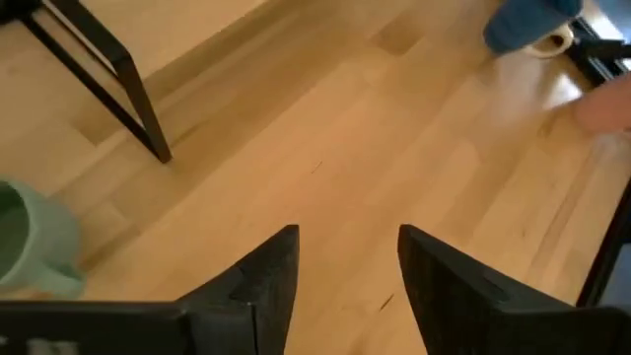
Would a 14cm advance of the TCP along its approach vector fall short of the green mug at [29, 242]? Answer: No.
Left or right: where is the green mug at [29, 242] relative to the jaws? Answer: left
